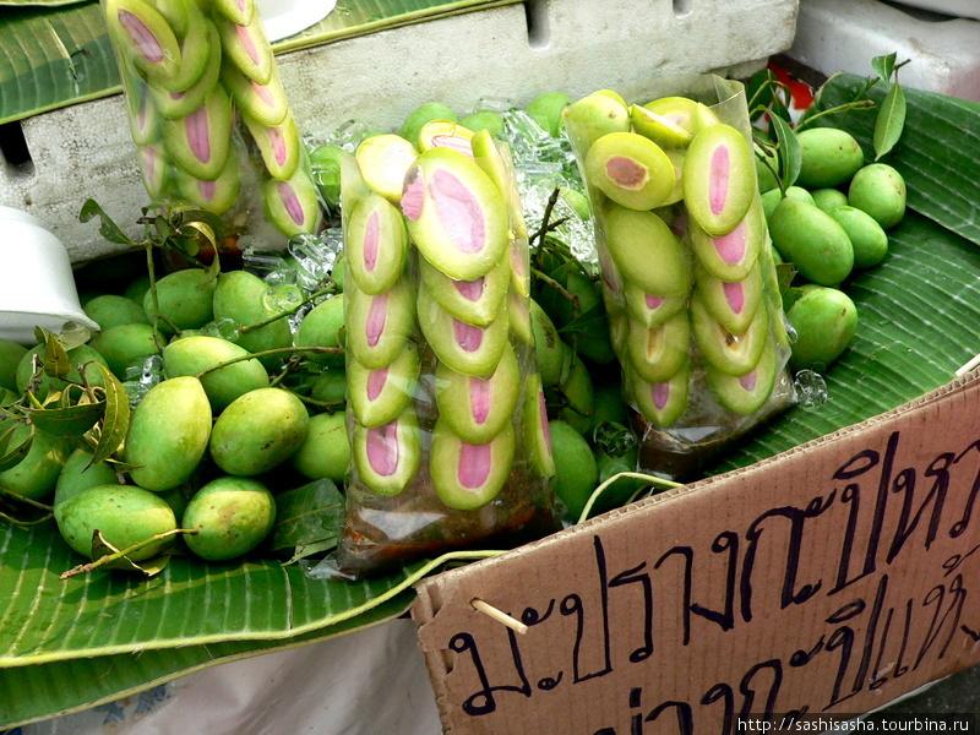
Prompt: Hey, how wide's the clear plastic wrap near [440, 354]? I need it in millimeters. A rough figure will do.
Response: 83 mm.

Prompt: how long the clear plastic wrap near [440, 354] in real life
I need it in millimeters. A rough figure will do.
Response: 192 mm.

Prompt: Can u tell how long the fruit stem near [124, 553] is
I need it in millimeters. A rough figure will do.
Response: 66 mm.

